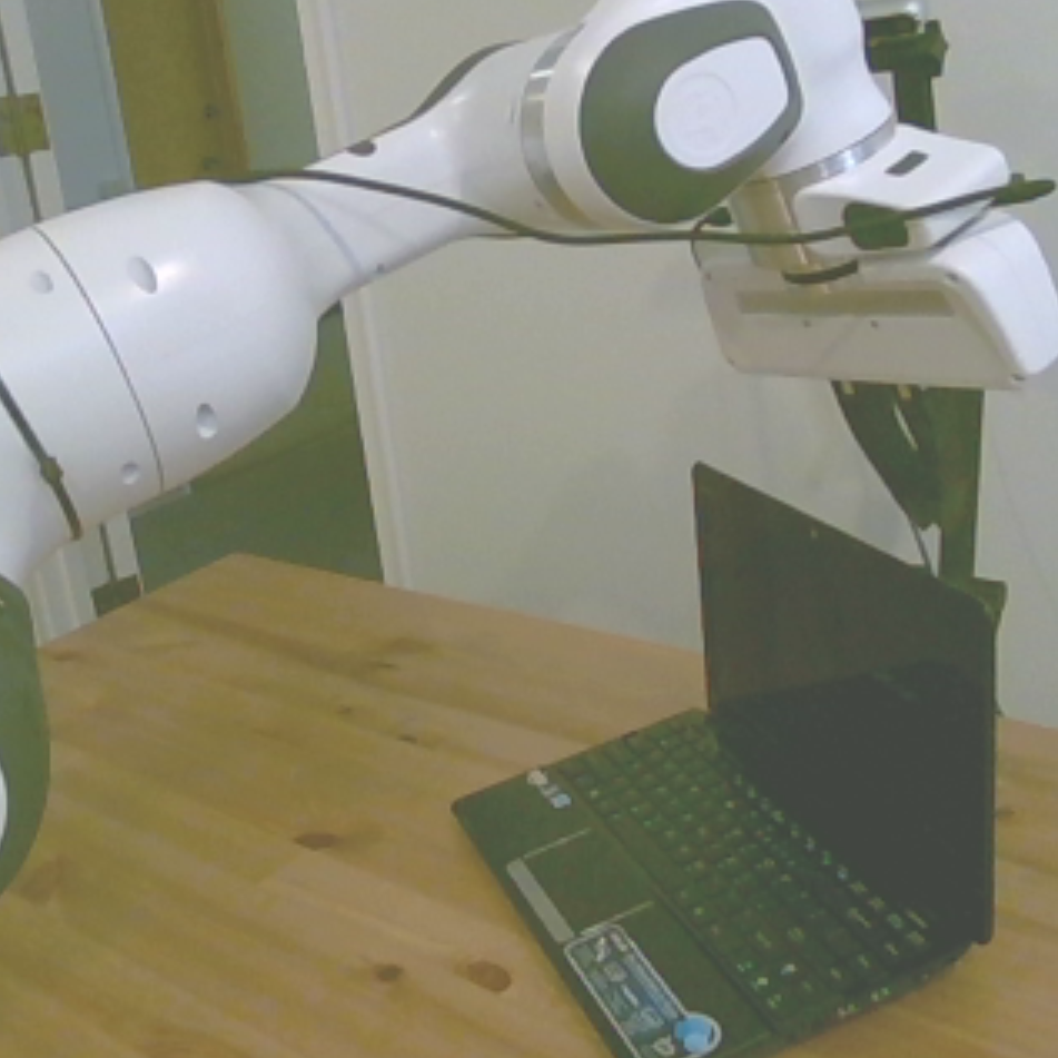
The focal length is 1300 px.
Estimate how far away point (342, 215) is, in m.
0.592
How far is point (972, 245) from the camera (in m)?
0.560
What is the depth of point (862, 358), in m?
0.646
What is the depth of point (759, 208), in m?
0.607
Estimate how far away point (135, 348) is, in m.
0.434
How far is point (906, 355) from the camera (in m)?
0.621
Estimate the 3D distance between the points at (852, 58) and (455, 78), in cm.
18.6
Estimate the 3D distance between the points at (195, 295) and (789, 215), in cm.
29.3
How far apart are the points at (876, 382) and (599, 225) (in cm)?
19.9
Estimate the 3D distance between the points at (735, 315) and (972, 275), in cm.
16.6
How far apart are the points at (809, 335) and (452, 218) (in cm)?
19.5
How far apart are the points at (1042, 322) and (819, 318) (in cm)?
11.4
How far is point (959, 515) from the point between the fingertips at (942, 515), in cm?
1.9
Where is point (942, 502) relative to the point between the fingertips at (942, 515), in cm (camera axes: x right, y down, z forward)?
-0.9, -0.9, -2.2
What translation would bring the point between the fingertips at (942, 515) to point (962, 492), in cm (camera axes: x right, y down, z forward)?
0.2, -1.4, -2.2
